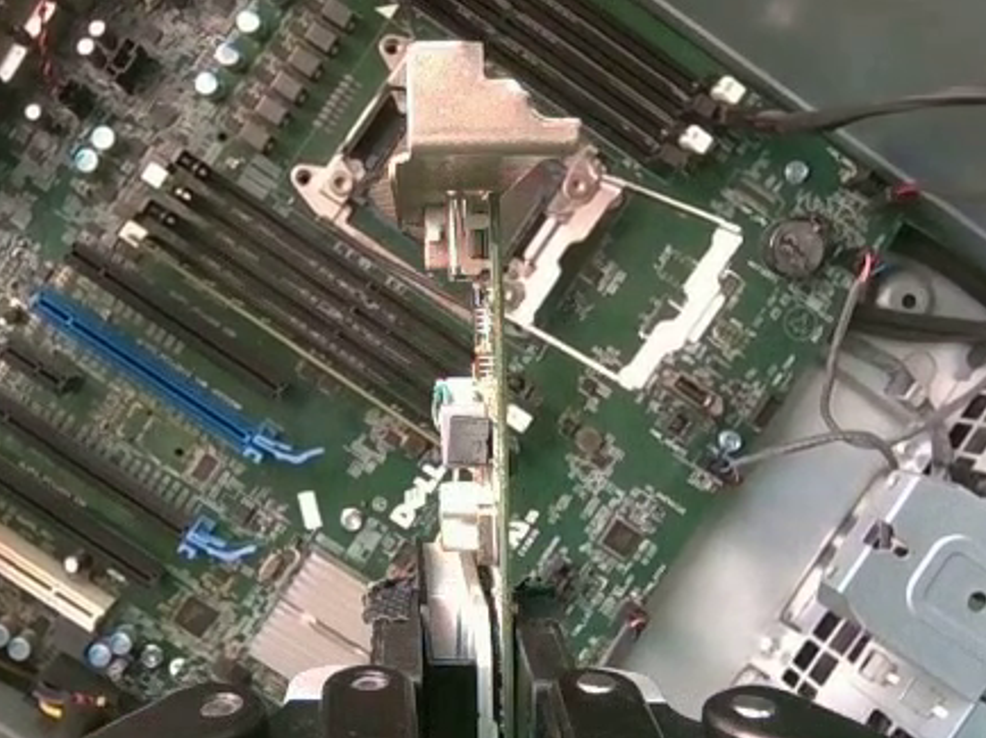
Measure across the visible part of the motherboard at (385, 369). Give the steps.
Physical size ≈ 28.8 cm
Endpoints: (4, 120), (673, 557)
Size in the image = √((673 − 4)² + (557 − 120)²) = 799 px
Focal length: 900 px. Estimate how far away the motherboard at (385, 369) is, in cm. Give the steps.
Distance = focal length × physical size ÷ size in the image = 900 × 28.8 ÷ 799 = 32.4 cm
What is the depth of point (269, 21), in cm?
31.6
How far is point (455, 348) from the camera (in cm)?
32.1
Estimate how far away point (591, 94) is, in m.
0.320
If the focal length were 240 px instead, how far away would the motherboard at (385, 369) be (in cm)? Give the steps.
Distance = focal length × physical size ÷ size in the image = 240 × 28.8 ÷ 799 = 8.7 cm
